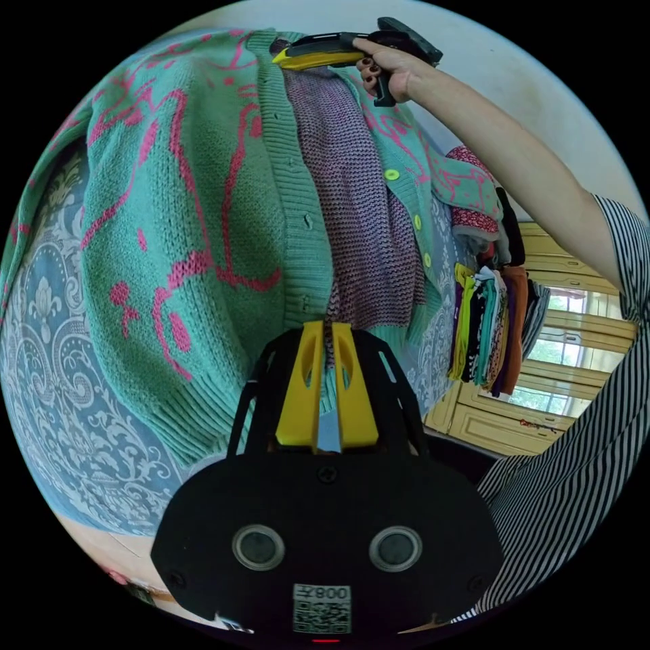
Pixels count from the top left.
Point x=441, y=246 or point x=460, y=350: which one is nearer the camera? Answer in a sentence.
That's point x=441, y=246.
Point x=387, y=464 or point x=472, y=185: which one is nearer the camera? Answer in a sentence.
That's point x=387, y=464.
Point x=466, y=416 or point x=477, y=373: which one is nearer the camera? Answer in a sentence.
That's point x=477, y=373.
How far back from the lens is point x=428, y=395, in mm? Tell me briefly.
551 millimeters or so.
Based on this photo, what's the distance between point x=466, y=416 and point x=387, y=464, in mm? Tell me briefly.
Best guess: 2355 millimeters.
